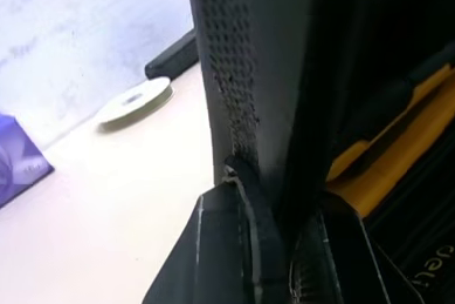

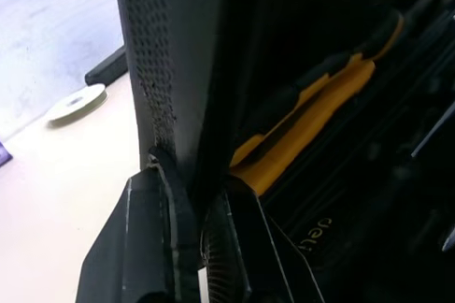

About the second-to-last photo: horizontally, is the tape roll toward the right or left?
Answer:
left
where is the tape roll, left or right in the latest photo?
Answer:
left
